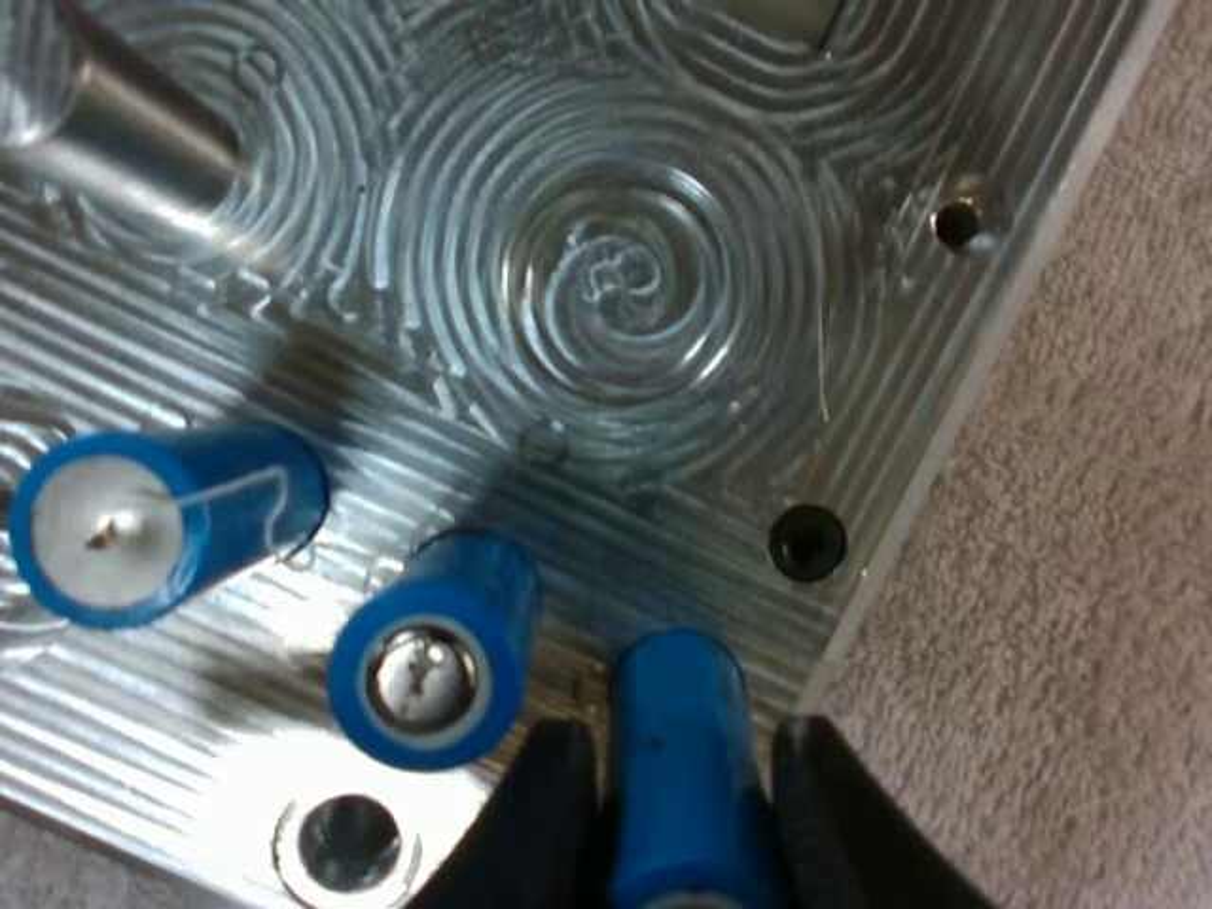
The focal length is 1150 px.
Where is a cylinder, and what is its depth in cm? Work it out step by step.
Pixel: (133, 521)
Endpoints: (165, 434), (172, 606)
Size in pixels = sqrt((172 - 165)^2 + (606 - 434)^2) = 172 px
Physical size: about 1.6 cm
Depth = focal length * physical size / size in pixels = 1150 * 1.6 / 172 = 10.7 cm
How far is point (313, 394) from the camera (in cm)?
15.4
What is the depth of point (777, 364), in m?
0.156
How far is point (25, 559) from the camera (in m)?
0.106
